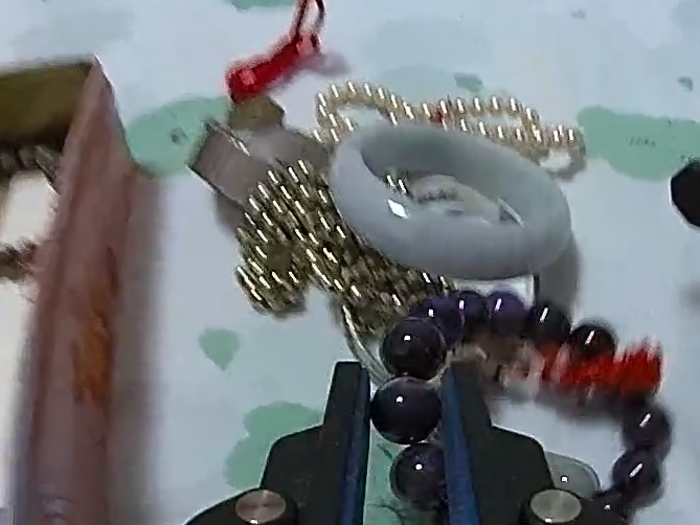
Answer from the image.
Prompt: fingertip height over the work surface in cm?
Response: The tool tip's height over the work surface is 3.4 cm.

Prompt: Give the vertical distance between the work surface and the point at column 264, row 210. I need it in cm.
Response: Measured up from the work surface, the point at column 264, row 210 is at 1.9 cm.

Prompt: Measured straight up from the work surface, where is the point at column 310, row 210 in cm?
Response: Relative to the work surface, the height of the point at column 310, row 210 is 2.0 cm.

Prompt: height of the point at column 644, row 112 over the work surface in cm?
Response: Measured up from the work surface, the point at column 644, row 112 is at 0.0 cm.

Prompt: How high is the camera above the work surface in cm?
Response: The camera is 15.5 cm above the work surface.

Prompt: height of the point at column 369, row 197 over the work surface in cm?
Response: Relative to the work surface, the height of the point at column 369, row 197 is 3.1 cm.

